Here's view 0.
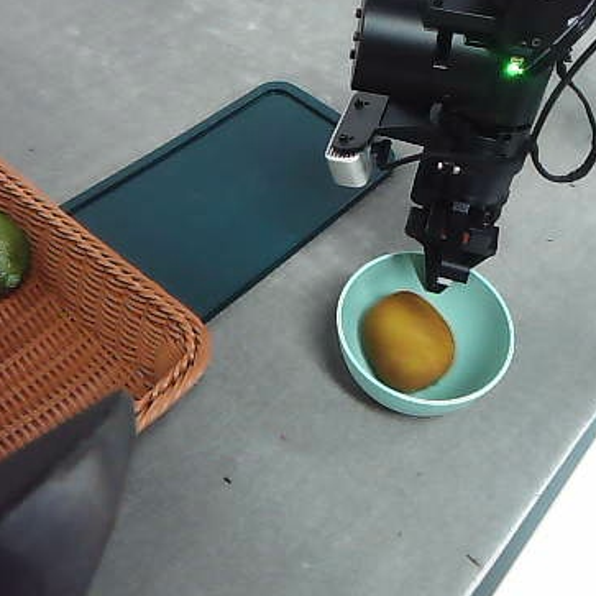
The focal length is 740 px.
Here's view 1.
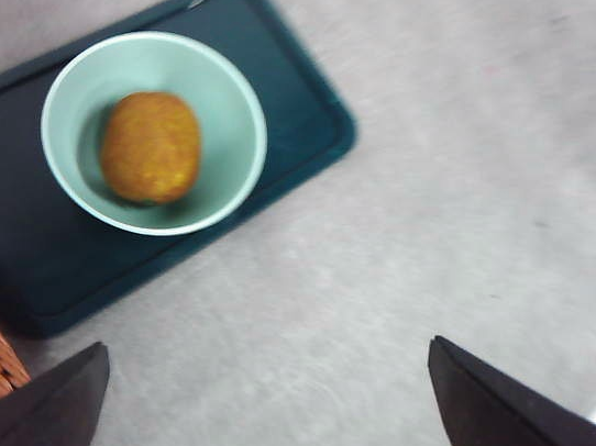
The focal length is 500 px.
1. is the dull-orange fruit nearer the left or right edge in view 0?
right
